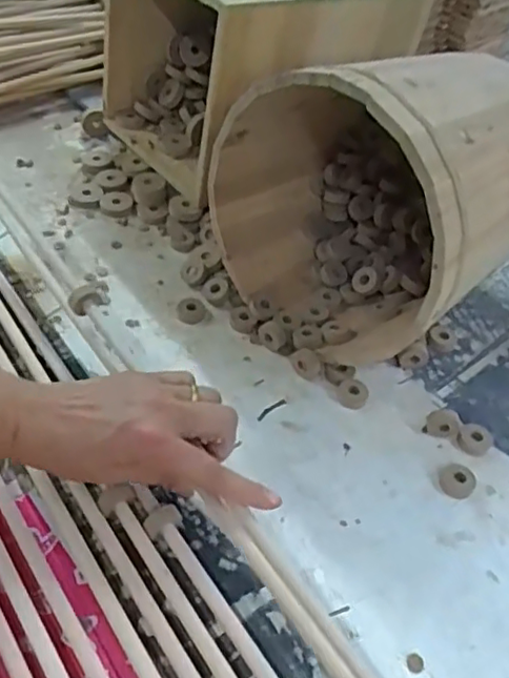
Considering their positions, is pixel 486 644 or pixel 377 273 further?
pixel 377 273

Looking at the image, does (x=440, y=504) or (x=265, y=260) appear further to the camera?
(x=265, y=260)

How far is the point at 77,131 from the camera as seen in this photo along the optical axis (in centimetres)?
76.5

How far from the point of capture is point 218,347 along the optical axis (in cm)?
55.3

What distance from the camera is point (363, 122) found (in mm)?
598

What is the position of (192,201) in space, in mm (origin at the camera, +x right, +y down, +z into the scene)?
(-63, -139, 637)

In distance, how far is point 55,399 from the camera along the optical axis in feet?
1.273

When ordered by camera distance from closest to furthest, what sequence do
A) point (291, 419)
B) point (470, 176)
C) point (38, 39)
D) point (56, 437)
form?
point (56, 437) < point (470, 176) < point (291, 419) < point (38, 39)

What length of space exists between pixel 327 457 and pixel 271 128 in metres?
0.284

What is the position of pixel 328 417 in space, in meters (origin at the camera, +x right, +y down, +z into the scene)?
(0.059, 0.063, 0.515)

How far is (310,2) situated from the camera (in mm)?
545

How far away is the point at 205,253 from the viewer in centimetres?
61.3

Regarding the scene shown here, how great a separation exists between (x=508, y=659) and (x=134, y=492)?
25.8cm

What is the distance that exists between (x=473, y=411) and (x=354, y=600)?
0.200 metres

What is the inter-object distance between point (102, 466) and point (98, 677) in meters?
0.118

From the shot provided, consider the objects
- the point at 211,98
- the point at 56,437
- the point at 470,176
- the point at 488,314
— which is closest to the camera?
the point at 56,437

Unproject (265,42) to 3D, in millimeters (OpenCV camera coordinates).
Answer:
(9, -260, 551)

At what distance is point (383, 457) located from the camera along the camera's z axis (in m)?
0.496

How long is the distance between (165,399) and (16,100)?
544 mm

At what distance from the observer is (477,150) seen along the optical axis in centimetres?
44.8

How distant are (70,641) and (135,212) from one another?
0.426m

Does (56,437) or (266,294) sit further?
(266,294)

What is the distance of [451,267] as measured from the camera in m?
0.432
